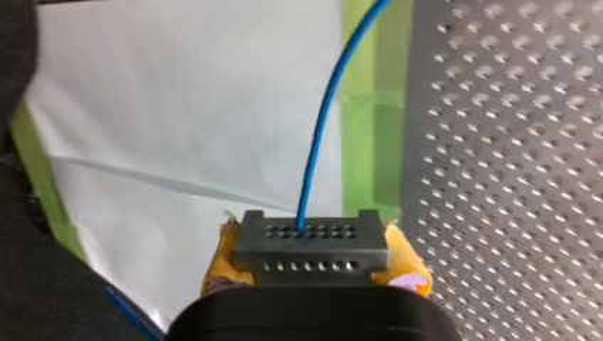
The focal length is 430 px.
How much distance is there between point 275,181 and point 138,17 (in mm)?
189

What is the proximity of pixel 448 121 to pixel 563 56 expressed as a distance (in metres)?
0.083

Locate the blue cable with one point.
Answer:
(322, 118)

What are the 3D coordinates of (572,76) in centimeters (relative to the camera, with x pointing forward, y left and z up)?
(28.0, -17.6, 7.0)

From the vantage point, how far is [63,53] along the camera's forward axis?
0.434 meters

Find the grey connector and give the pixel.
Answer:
(313, 240)

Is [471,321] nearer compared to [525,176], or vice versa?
[525,176]

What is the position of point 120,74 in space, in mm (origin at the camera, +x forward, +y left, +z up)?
(422, 180, 106)

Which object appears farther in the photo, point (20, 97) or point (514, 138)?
point (20, 97)

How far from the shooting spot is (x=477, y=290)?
0.385 m

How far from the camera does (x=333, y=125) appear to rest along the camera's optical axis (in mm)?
358

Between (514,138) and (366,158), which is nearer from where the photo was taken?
(514,138)

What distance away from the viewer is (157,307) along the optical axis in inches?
24.44

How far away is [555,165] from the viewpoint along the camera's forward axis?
311 millimetres

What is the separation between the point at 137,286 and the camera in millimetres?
602

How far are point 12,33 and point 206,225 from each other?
0.266m

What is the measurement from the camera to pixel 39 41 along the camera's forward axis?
0.436 m

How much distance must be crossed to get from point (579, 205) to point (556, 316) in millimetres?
110

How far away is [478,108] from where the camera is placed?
311mm
